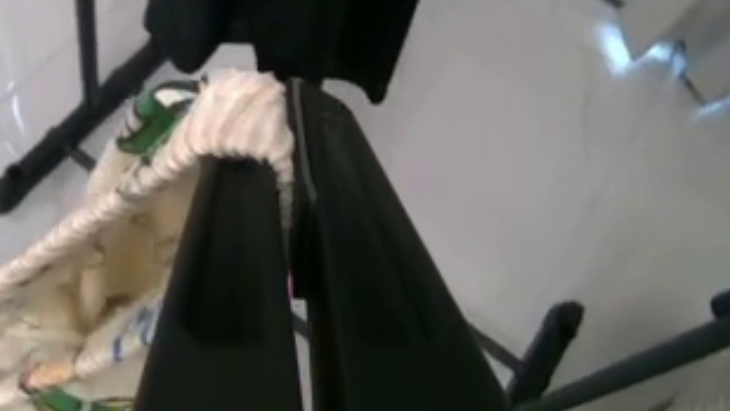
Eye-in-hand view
(1) Could you estimate how much farther the spot at pixel x=466, y=36 is from the camera than the spot at pixel x=36, y=12?
Solution: Around 0.21 m, I think.
(2) Could you estimate how much farther the spot at pixel x=459, y=175 is from the camera than the spot at pixel x=709, y=398?
Solution: Around 0.50 m, I think.
(3) Could you estimate how much farther the spot at pixel x=665, y=98 is from the camera than the spot at pixel x=81, y=100?
Solution: Around 0.31 m, I think.
(4) Check whether the distance from the camera to the spot at pixel x=650, y=173 exceeds 2.8 m. Return a boolean.
Solution: false
